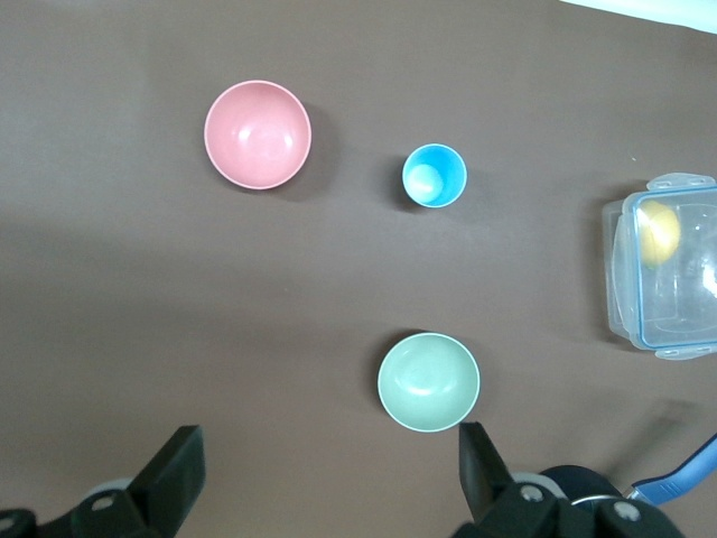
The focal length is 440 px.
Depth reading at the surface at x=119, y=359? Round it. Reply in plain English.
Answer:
Estimated at 0.62 m.
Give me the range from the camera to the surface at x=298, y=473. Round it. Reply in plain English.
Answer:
Approximately 0.63 m.
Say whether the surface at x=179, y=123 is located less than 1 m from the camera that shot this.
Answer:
Yep.
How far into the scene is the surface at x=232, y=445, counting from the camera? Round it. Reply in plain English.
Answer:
The camera is 0.63 m from the surface at x=232, y=445.
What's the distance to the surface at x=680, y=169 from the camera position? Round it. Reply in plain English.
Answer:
About 0.60 m from the camera.
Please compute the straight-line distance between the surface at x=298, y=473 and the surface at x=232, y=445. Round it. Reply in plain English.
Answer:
Looks like 0.11 m.
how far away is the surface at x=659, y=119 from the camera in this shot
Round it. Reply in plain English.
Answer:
Its depth is about 0.59 m.
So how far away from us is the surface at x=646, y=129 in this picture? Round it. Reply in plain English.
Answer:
I'd estimate 0.59 m.
